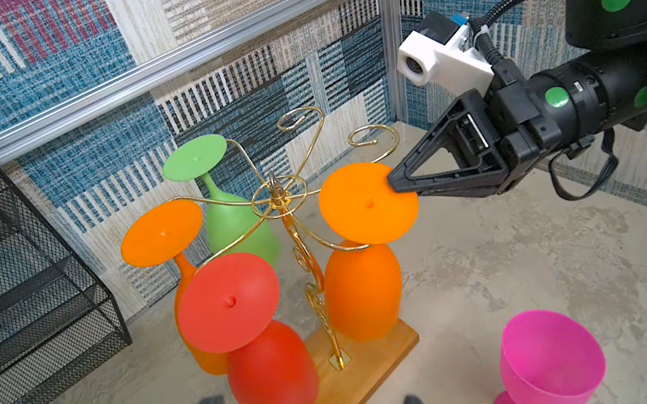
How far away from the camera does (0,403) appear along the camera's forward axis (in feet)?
1.954

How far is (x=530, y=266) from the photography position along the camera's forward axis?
2.052 ft

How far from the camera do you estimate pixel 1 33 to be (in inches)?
18.31

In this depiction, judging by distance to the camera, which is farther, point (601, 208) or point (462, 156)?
point (601, 208)

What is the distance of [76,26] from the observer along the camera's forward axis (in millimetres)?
516

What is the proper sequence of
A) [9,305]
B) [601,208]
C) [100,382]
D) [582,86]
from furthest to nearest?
[601,208]
[100,382]
[9,305]
[582,86]

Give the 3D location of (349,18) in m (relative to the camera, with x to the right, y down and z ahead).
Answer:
(0.056, -0.382, 0.843)

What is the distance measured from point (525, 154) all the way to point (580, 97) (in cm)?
6.8

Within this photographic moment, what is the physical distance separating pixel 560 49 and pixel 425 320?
0.503m

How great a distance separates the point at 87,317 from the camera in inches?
25.20

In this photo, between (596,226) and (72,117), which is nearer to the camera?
(72,117)

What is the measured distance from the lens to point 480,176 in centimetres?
27.6

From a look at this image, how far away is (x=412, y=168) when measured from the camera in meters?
0.299

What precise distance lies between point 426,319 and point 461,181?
37.1cm

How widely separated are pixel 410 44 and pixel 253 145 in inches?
20.88

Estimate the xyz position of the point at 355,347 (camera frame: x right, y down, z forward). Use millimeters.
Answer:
(45, 203, 564)

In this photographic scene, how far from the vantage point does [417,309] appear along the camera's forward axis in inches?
24.15

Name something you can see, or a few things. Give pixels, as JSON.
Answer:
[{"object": "orange wine glass", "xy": [368, 212]}]
